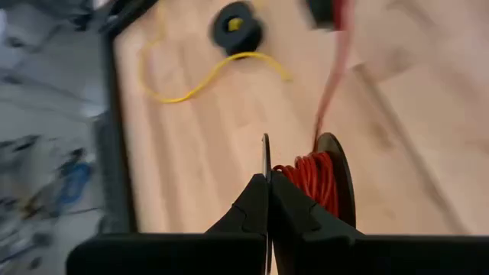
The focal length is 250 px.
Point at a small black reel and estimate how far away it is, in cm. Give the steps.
Pixel: (237, 30)
Opposite edges: (215, 42), (255, 19)
Apparent size = sqrt((255 - 215)**2 + (42 - 19)**2) = 46 px
Actual size ~ 6.1 cm
Depth = focal length * actual size / apparent size = 250 * 6.1 / 46 = 33.2 cm
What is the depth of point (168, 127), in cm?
38.1
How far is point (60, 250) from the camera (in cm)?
159.6
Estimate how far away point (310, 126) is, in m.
0.28
